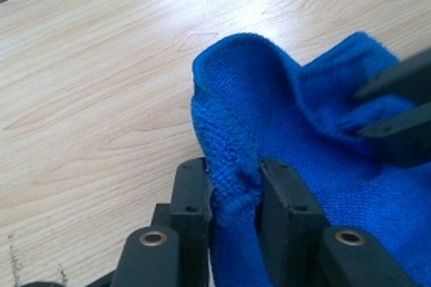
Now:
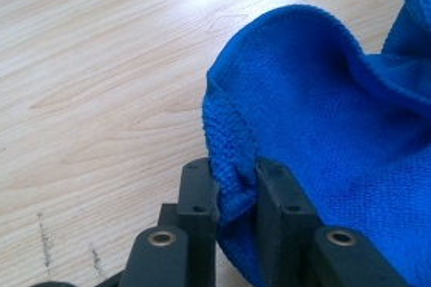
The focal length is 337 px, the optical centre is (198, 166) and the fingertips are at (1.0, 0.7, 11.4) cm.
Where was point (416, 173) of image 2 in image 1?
[366, 192]
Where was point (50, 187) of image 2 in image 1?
[21, 208]
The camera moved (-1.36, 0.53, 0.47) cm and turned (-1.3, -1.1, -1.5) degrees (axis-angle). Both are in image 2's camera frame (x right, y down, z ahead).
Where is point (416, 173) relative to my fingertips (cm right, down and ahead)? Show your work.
Match in image 1: (366, 192)
Lens distortion: small
With the camera's turn undone = (366, 192) rotated by (1.3, 1.1, 1.5) degrees = (373, 189)
Shift in x = 373 - 416 = -43 px
Pixels from centre = 373 - 198 = 175 px
Depth = (focal length × move right - pixels from centre × move ahead) / shift = (337 × (-1.36) - 175 × 0.47) / (-43) = (-458.32 - 82.25) / (-43) = -540.57 / (-43) = 12.6 cm
Right of the camera = (x - centre x) × depth / focal length = (416 - 198) × 12.6 / 337 = 8.2 cm
Down from the camera = (y - centre y) × depth / focal length = (173 - 166) × 12.6 / 337 = 0.3 cm
Offset = (right, down, depth) - fingertips = (8.2, 0.3, 12.6) - (1.0, 0.7, 11.4) = (7.2, -0.4, 1.2) cm
Would closing now pinch that exact spot? no
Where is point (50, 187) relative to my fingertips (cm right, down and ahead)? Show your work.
Match in image 1: (21, 208)
Lens distortion: small
With the camera's turn undone = (21, 208) rotated by (1.3, 1.1, 1.5) degrees = (29, 195)
Shift in x = 29 - 50 = -21 px
Pixels from centre = 29 - 198 = -169 px
Depth = (focal length × move right - pixels from centre × move ahead) / shift = (337 × (-1.36) - (-169) × 0.47) / (-21) = (-458.32 - (-79.43)) / (-21) = -378.89 / (-21) = 18.0 cm
Right of the camera = (x - centre x) × depth / focal length = (50 - 198) × 18.0 / 337 = -7.9 cm
Down from the camera = (y - centre y) × depth / focal length = (187 - 166) × 18.0 / 337 = 1.1 cm
Offset = (right, down, depth) - fingertips = (-7.9, 1.1, 18.0) - (1.0, 0.7, 11.4) = (-8.9, 0.4, 6.6) cm
Would closing now pinch that exact spot? no
